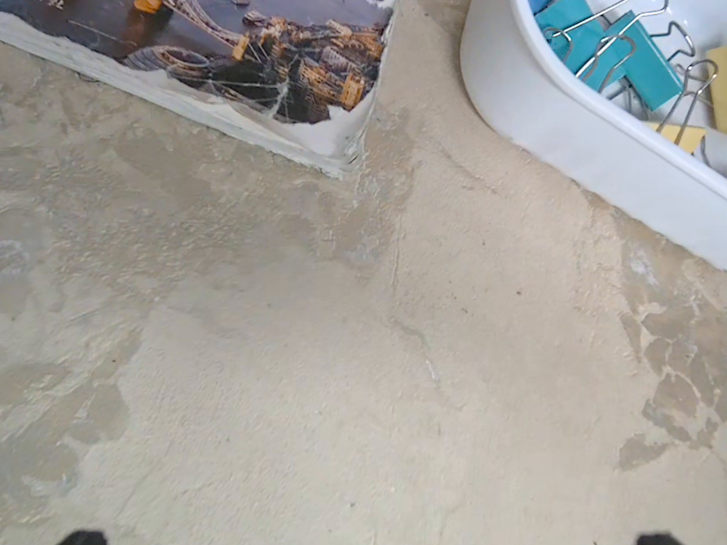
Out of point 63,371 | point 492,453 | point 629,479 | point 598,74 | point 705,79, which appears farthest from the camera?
point 705,79

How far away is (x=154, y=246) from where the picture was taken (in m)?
0.205

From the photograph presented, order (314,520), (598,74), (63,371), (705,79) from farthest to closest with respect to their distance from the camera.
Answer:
(705,79), (598,74), (314,520), (63,371)

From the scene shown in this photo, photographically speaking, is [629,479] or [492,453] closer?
[492,453]

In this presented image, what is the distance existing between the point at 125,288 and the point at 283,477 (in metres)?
0.086

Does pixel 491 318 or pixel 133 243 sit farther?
pixel 491 318

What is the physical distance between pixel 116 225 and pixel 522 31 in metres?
0.166

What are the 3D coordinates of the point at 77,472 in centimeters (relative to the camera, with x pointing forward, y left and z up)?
(18.4, 9.4, -6.1)

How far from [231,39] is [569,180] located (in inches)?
6.93

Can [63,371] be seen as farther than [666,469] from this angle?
No

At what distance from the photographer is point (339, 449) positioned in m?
0.216

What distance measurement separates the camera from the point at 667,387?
0.272 m

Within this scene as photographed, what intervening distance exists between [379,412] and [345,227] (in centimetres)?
7.3

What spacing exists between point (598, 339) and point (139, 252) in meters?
0.207

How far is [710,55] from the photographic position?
0.328 m

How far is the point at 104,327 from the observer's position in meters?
0.195

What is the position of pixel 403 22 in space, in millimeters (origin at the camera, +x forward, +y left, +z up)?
(257, -19, 112)

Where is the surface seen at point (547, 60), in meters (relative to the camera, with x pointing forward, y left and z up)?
(0.203, -0.070, 0.076)

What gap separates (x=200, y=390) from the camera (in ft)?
0.664

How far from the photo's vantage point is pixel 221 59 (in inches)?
8.22

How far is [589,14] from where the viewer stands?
0.963 feet

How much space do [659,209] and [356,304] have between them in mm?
160

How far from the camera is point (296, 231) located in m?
0.225
